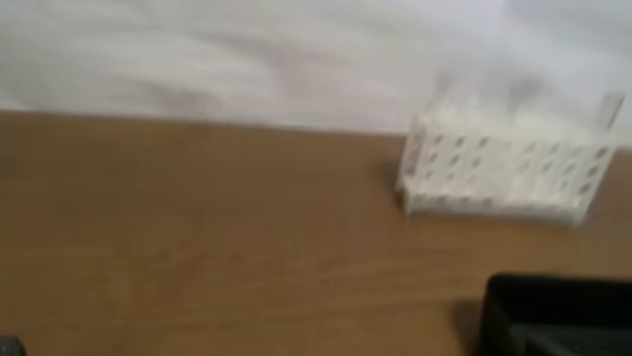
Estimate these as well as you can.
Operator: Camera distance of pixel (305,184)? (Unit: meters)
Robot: 0.516 meters
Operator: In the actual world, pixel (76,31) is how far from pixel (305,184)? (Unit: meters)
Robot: 0.319 meters
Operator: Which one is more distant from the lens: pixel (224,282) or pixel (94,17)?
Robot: Pixel (94,17)
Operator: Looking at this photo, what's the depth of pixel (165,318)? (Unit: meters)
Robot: 0.332 meters
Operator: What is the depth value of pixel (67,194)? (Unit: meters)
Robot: 0.445 meters
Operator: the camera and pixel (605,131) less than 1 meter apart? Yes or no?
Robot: Yes
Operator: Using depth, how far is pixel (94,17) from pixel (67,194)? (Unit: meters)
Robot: 0.222 meters
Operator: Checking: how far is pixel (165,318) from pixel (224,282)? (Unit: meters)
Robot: 0.054 meters
